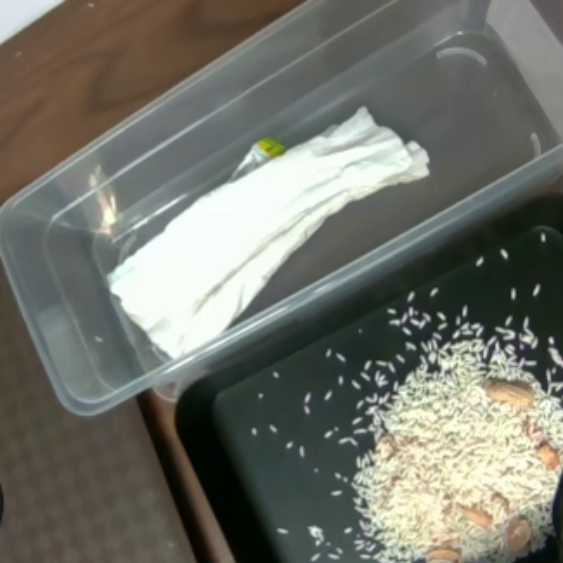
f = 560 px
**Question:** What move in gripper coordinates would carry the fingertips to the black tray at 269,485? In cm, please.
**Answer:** left by 0.2 cm; down by 19.0 cm; forward by 20.9 cm

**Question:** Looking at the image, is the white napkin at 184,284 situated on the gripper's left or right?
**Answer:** left

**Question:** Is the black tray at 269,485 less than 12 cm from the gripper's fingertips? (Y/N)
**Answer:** N

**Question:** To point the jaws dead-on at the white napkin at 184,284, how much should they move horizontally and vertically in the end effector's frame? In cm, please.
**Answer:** left by 5.5 cm; down by 6.6 cm

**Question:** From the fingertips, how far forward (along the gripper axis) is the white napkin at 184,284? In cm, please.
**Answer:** ~24.9 cm

